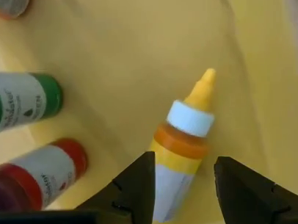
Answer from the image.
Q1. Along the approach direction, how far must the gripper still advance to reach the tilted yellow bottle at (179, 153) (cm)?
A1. 3.0 cm.

